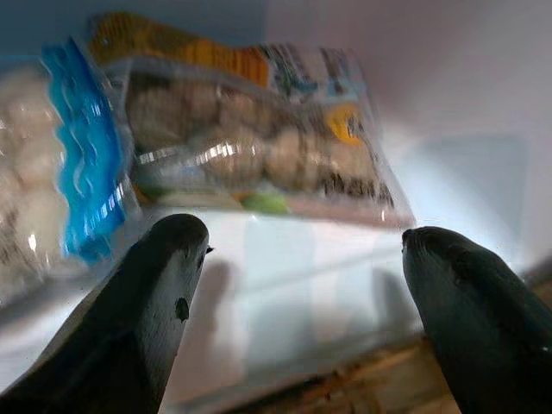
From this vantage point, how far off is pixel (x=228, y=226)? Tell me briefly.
Looking through the camera, pixel (x=228, y=226) is about 6.1 inches away.
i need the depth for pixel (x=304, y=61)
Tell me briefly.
The depth of pixel (x=304, y=61) is 8.4 inches.
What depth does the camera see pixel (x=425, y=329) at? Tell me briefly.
Seen from the camera, pixel (x=425, y=329) lies at a depth of 3.5 inches.
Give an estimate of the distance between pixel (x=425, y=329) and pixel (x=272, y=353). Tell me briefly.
The estimated distance from pixel (x=272, y=353) to pixel (x=425, y=329) is 2.5 inches.
